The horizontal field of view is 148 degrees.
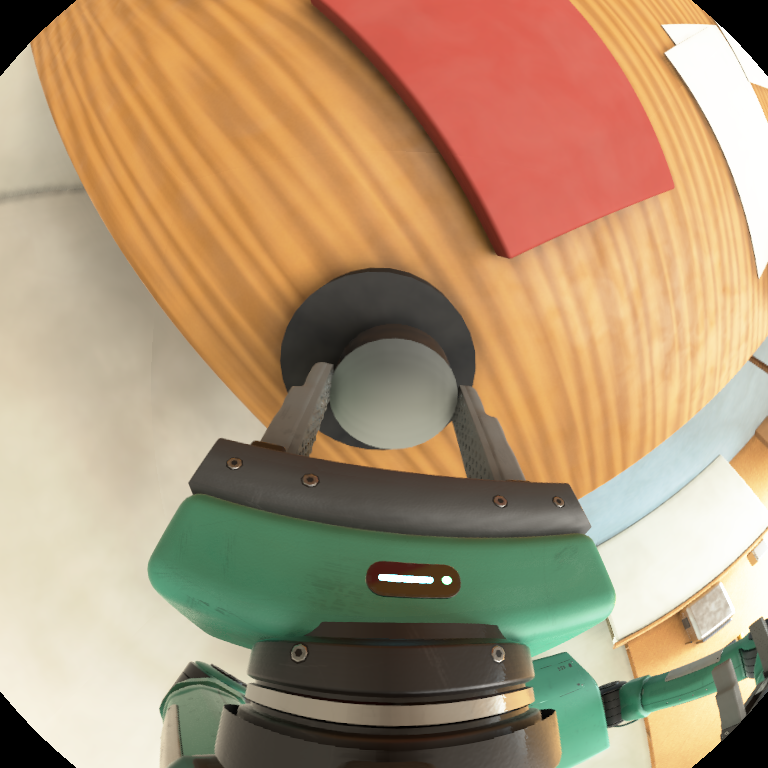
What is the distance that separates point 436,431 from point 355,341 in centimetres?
6.9

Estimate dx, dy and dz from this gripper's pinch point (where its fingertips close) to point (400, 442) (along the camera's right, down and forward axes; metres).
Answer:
(0.004, 0.032, 0.009)

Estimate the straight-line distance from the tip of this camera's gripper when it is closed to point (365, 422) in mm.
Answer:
25

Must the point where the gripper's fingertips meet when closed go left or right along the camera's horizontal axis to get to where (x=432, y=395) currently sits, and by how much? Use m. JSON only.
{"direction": "right", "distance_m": 0.020}

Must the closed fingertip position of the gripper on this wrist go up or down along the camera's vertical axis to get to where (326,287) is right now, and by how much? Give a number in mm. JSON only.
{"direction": "up", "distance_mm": 62}

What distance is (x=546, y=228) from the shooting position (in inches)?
5.83

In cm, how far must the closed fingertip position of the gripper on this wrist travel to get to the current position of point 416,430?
2.7

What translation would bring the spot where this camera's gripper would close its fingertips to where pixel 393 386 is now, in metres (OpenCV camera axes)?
(-0.001, -0.002, -0.009)

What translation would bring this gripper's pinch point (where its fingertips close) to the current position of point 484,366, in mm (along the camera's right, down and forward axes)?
(73, -17, 57)

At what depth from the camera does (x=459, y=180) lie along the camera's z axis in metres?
0.153

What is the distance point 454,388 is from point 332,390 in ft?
0.215

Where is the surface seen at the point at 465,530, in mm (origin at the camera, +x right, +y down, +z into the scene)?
(19, 35, 62)

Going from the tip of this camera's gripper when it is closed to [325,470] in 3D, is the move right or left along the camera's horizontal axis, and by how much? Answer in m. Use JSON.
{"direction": "left", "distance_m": 0.021}

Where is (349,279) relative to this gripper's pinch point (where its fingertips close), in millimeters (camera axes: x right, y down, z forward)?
(-27, -66, 6)

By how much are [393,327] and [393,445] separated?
0.069 meters

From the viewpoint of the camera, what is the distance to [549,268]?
182 mm

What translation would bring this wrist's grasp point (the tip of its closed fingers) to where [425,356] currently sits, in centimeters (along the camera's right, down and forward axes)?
(1.5, -1.7, -1.8)

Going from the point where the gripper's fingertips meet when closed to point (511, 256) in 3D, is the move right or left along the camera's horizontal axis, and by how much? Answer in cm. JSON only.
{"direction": "right", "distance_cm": 7.3}

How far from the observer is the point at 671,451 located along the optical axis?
1.244m

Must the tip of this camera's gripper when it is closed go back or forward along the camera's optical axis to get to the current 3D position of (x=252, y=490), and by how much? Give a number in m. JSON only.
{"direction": "back", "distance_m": 0.102}
